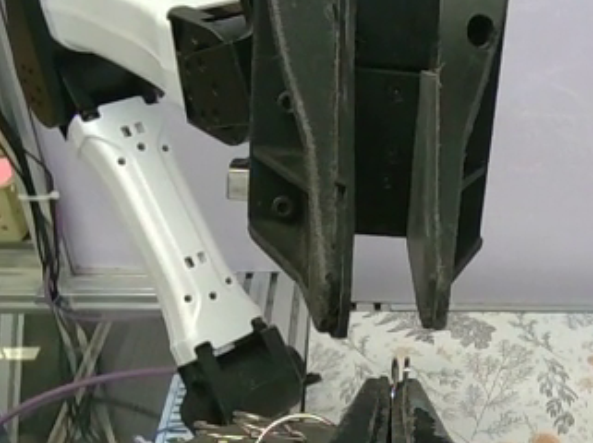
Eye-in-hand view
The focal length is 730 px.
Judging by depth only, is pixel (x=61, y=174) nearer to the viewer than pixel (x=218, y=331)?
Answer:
Nope.
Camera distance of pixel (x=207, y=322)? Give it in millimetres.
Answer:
Around 535mm.
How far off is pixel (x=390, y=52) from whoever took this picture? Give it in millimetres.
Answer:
Around 210mm.
